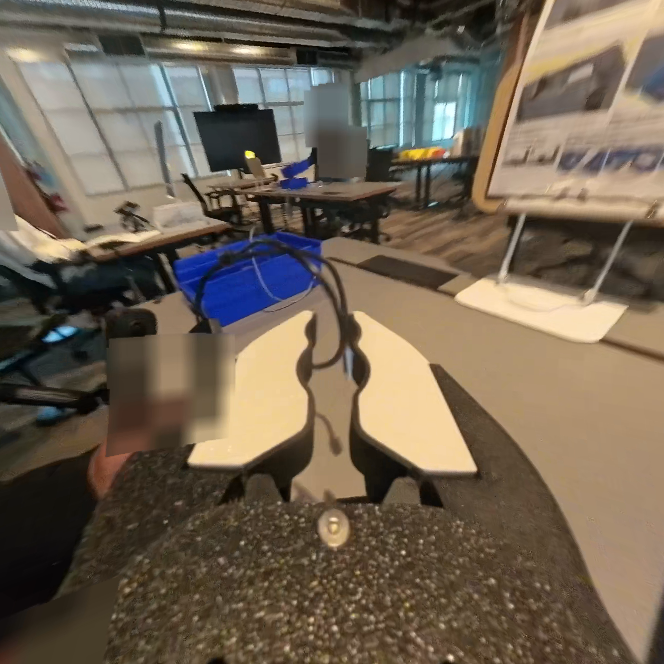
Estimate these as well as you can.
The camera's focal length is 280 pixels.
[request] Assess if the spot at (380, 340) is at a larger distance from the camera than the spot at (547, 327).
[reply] nope
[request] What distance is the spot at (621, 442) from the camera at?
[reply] 28 centimeters
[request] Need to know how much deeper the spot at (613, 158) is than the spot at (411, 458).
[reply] 33 centimeters
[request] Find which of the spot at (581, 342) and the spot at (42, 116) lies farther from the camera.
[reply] the spot at (42, 116)
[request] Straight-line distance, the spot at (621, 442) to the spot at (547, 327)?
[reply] 20 centimeters
